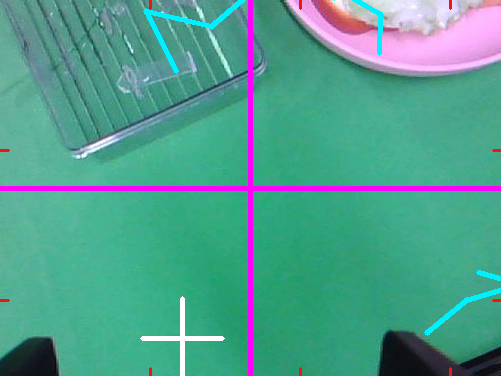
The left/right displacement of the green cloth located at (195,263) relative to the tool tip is 1cm to the left.
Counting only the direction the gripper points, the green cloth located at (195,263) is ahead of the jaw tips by 24cm.
